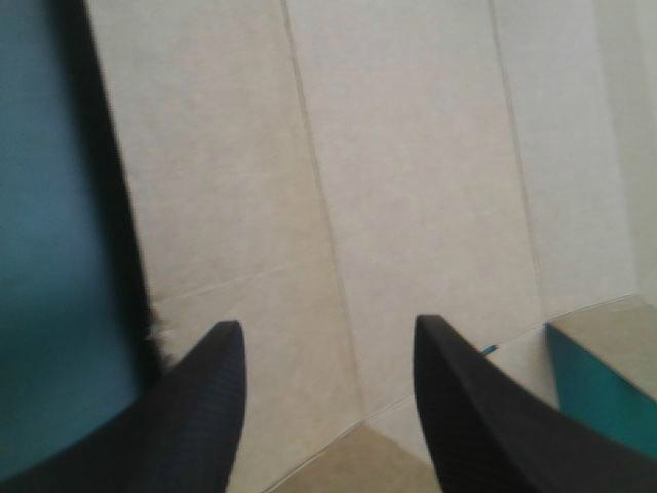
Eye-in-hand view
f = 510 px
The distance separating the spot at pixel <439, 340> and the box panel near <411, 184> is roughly 20 cm.
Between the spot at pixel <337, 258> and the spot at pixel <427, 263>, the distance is 7 cm.
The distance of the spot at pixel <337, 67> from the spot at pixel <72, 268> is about 16 cm.
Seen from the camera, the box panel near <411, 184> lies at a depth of 29 cm.
